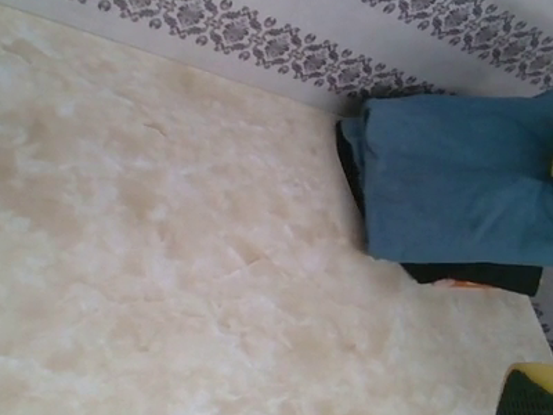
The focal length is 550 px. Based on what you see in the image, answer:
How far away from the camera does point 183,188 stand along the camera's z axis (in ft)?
1.817

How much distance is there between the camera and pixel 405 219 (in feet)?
2.174

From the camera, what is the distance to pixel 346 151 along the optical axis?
0.743 meters

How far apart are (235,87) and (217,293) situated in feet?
0.955

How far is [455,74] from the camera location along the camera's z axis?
2.513 feet

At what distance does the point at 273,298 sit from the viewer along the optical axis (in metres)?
0.552

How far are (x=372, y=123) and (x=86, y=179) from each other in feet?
1.185

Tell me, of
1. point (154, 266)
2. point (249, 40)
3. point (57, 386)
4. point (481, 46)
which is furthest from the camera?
point (481, 46)

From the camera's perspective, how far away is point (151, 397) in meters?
0.427

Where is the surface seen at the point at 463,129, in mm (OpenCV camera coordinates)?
(225, -95, 679)

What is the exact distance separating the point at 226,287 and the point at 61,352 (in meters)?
0.170

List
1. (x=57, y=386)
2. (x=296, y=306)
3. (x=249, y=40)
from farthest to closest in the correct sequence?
1. (x=249, y=40)
2. (x=296, y=306)
3. (x=57, y=386)

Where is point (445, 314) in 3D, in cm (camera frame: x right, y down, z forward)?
(20.9, 13.3, 70.5)

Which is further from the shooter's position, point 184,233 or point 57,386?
point 184,233

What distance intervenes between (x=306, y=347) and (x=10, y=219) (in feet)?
0.991

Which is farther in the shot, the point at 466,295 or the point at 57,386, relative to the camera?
the point at 466,295

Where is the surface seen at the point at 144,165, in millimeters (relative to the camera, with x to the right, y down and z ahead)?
(-134, -43, 539)

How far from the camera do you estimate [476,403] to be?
654 millimetres

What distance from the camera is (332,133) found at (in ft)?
2.504

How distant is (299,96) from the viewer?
745 mm

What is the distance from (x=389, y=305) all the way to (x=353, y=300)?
5.7 centimetres

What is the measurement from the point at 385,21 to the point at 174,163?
31.1cm

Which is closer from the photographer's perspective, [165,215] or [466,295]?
[165,215]
